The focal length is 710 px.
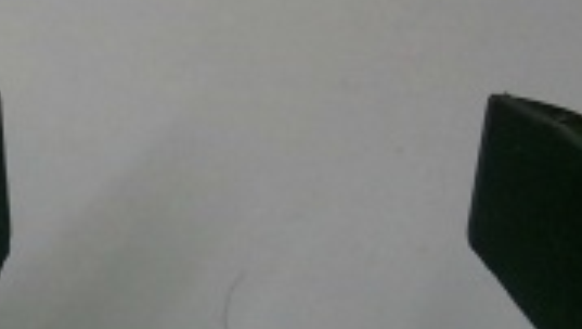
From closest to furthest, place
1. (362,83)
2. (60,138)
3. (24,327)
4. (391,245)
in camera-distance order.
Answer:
(24,327) < (60,138) < (391,245) < (362,83)

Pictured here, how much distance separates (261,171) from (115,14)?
0.197 feet

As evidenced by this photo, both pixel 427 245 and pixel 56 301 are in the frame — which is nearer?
pixel 56 301

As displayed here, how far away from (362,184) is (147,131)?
5.9cm

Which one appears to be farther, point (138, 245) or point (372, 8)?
point (372, 8)

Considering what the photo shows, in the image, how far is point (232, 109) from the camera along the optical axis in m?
0.189

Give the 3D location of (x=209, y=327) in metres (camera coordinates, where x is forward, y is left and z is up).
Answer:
(0.155, 0.018, -0.035)

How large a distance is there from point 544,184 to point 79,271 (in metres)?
0.097

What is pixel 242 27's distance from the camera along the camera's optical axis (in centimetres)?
20.6

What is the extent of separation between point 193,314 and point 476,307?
0.073 meters

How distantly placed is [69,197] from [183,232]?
2.8cm

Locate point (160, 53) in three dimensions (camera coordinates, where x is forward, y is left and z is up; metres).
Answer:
(0.189, 0.036, 0.030)

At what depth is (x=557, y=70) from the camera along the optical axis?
0.817ft

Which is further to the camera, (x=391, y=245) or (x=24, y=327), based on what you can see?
(x=391, y=245)

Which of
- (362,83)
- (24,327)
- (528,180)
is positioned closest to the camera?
(528,180)

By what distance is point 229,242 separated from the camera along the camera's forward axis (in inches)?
6.60

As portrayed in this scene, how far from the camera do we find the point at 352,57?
0.711 feet

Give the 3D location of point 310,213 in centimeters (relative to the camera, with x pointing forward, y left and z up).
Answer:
(18.1, -0.4, -1.2)

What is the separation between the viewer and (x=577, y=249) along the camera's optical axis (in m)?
0.090

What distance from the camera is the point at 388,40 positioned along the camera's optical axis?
0.227m

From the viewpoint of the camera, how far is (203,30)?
200 mm

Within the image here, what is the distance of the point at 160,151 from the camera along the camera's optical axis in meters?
0.173
